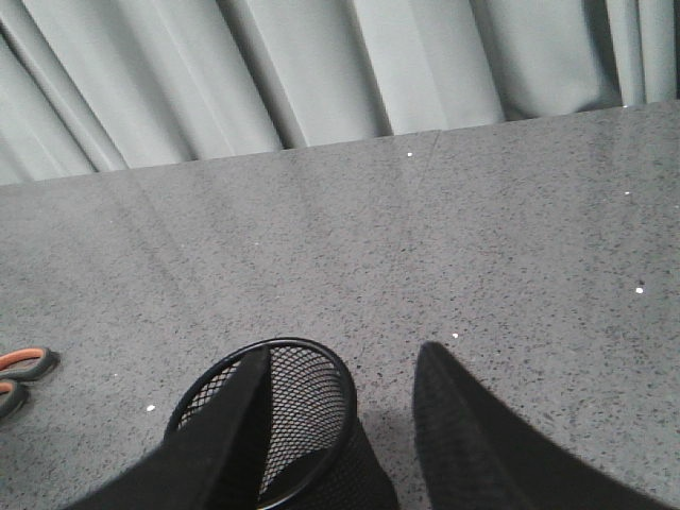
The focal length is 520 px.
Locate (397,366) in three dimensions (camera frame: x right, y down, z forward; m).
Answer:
(0.036, 0.082, 0.348)

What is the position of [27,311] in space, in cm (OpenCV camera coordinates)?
(-33.1, 7.1, 54.8)

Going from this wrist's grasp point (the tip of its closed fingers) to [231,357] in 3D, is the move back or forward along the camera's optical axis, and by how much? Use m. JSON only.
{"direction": "forward", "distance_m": 0.143}

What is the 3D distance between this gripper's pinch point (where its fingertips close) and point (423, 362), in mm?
22

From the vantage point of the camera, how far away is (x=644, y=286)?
340 millimetres

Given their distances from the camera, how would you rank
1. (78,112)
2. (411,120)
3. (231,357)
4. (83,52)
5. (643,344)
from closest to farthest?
(231,357) < (643,344) < (411,120) < (83,52) < (78,112)

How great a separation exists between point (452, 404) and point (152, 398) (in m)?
0.357

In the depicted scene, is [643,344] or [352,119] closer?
[643,344]

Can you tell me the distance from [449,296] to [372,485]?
170mm

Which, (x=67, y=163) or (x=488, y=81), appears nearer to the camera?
(x=488, y=81)

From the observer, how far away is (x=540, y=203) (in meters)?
0.438

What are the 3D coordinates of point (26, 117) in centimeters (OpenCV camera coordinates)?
(-47.1, -18.8, 77.8)

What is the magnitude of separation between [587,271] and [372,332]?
0.156 m

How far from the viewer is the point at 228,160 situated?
2.315 ft

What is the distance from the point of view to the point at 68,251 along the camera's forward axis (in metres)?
0.635

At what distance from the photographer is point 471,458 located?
0.245 feet

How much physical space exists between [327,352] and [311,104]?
0.439 m

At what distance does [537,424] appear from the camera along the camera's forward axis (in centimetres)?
28.9

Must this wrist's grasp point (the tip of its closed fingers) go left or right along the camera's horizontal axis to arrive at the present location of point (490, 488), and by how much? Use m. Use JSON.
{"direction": "right", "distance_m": 0.018}

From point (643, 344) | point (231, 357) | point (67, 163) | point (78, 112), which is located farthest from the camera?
point (67, 163)

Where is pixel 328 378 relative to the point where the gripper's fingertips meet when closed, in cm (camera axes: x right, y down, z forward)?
(-0.8, 3.4, 13.9)

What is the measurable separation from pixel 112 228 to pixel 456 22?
464mm

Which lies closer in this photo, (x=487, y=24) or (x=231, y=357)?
(x=231, y=357)

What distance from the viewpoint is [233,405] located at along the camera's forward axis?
8.7cm

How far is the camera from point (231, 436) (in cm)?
7.9

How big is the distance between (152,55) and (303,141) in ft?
0.750

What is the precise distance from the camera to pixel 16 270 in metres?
0.634
